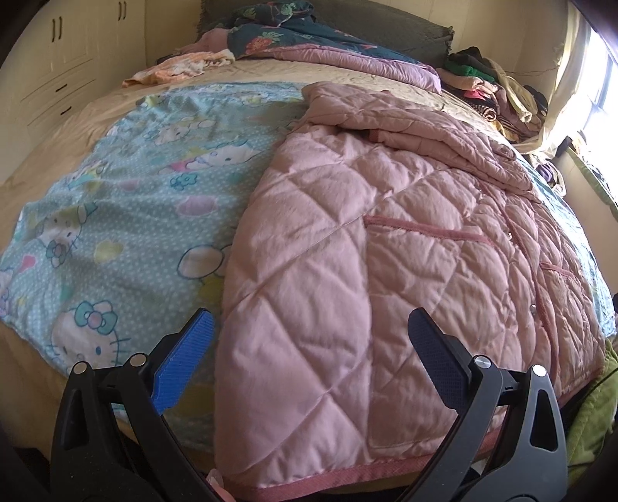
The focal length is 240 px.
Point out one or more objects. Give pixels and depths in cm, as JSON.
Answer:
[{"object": "big pink quilted coat", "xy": [348, 247], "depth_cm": 15.6}, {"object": "blue cartoon-cat sheet", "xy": [128, 216], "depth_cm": 16.8}]

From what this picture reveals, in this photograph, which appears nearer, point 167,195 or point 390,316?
point 390,316

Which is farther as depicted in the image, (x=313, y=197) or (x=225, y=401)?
(x=313, y=197)

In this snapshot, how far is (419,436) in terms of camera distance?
0.301ft

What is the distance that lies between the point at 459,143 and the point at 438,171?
76 mm

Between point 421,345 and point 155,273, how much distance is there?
176mm

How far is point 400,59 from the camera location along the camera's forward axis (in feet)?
3.215

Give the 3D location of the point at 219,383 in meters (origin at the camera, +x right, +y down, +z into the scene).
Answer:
(-0.043, 0.067, 0.096)

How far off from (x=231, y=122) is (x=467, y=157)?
1.249ft

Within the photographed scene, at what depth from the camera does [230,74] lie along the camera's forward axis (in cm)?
66.3

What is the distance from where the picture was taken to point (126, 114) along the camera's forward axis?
349 mm

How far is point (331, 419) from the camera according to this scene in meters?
0.097

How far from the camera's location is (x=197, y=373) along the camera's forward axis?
11.9 centimetres

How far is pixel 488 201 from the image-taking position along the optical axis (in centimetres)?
24.1

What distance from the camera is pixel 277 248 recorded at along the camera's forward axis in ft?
0.476

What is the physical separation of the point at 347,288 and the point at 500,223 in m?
0.232

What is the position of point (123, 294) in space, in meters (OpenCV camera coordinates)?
(-0.139, 0.037, 0.136)

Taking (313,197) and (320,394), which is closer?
(320,394)
